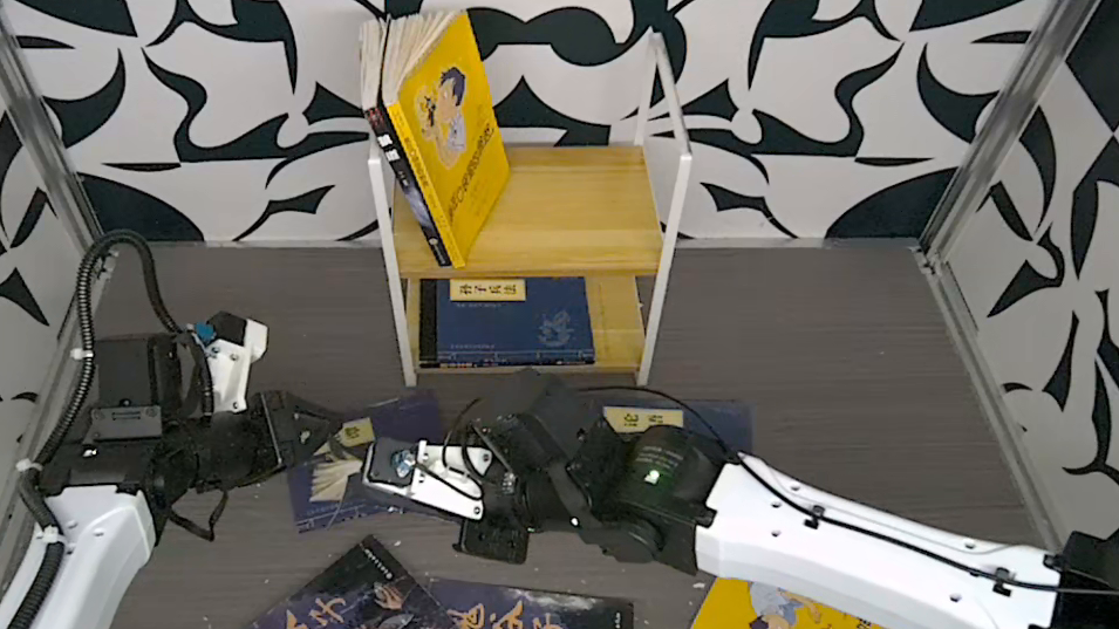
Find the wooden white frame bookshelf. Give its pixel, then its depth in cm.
(570, 265), 94.2 cm
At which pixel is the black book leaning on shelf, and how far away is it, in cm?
(381, 117), 78.5 cm
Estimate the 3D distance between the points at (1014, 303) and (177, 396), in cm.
101.2
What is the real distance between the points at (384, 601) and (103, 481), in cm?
38.4
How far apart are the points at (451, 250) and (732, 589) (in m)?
0.452
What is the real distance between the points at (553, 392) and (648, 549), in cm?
11.3
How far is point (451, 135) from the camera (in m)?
0.885
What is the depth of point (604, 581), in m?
0.927
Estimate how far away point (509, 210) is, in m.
0.999
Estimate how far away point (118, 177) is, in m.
1.195
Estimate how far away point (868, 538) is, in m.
0.489
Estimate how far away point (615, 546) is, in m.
0.550
